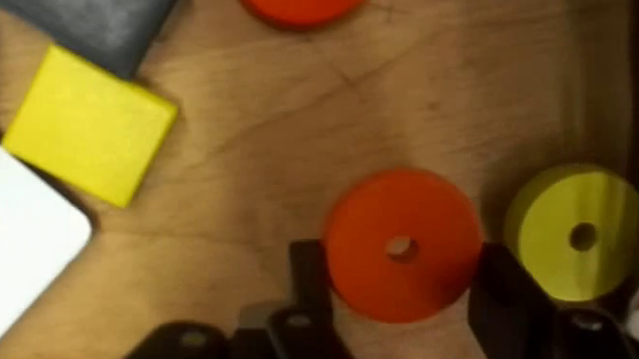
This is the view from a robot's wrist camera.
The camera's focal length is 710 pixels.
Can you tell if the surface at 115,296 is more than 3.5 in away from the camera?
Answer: Yes.
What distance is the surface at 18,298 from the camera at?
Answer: 16.9 cm.
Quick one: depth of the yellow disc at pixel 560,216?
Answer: 18.4 cm.
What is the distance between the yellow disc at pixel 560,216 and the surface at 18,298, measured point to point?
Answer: 13.7 cm.
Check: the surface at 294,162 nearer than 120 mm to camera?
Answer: No.
